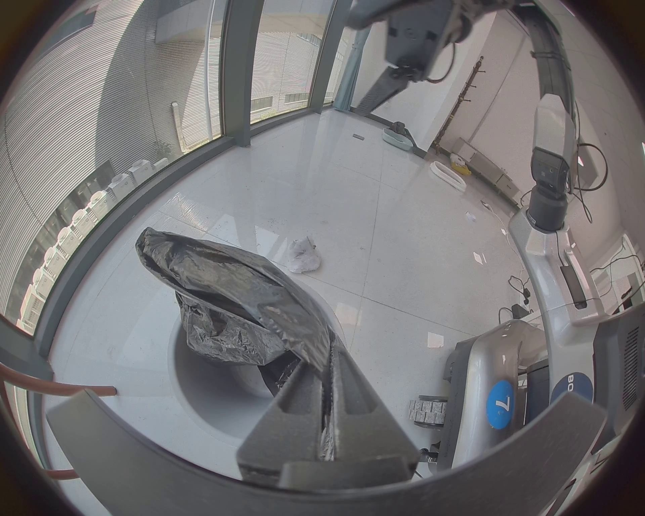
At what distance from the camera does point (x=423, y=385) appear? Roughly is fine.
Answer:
Looks like 16 in.
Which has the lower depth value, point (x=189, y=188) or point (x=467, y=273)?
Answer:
Point (x=189, y=188) is closest.
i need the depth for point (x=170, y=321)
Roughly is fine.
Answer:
Somewhere near 14 in.
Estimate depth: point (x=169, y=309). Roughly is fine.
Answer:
It's about 14 in away.
